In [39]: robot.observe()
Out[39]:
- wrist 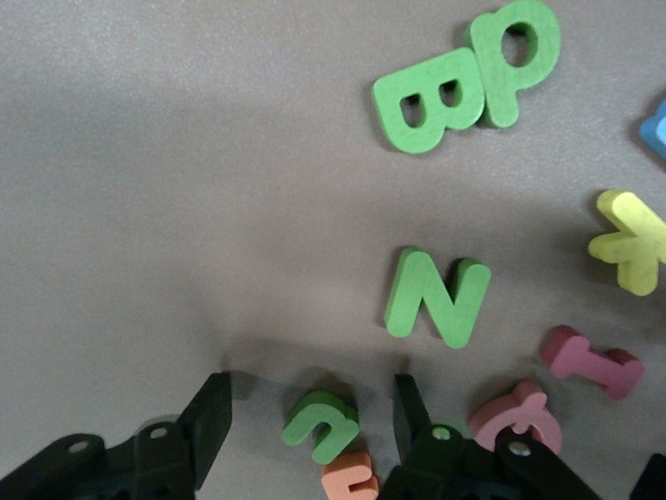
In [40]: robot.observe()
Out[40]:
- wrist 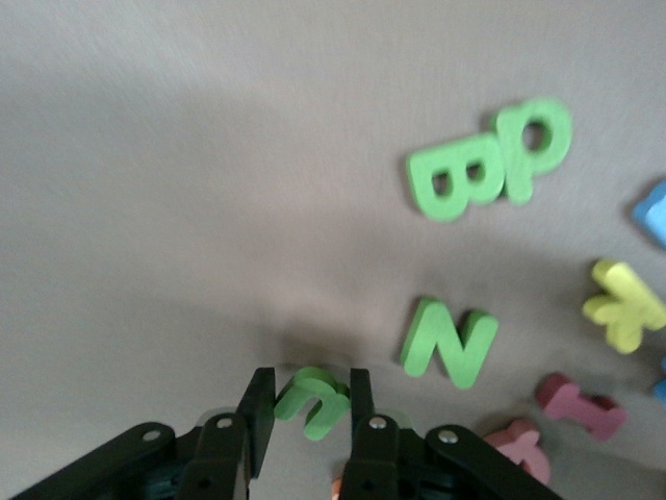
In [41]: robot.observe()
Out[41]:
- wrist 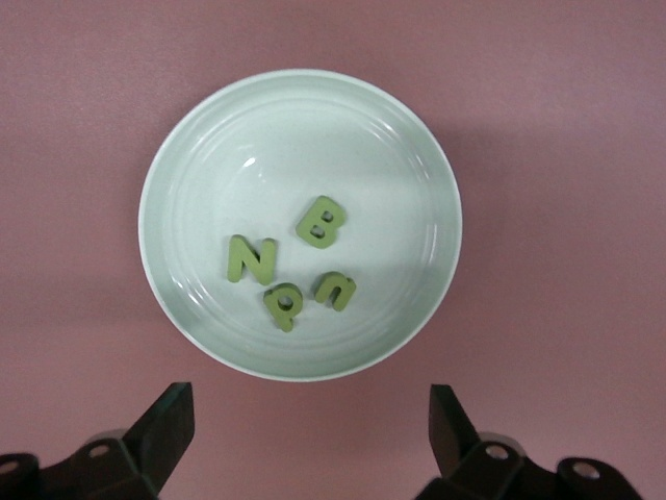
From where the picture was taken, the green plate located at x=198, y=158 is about 245 mm away.
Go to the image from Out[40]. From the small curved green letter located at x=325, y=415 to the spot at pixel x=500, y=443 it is 75 mm.
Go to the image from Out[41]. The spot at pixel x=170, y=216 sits 252 mm from the camera.
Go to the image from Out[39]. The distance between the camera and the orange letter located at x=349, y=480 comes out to 158 mm.
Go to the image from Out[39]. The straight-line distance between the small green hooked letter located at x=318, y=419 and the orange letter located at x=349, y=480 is 31 mm.
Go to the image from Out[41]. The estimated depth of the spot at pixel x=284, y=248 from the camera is 275 mm.
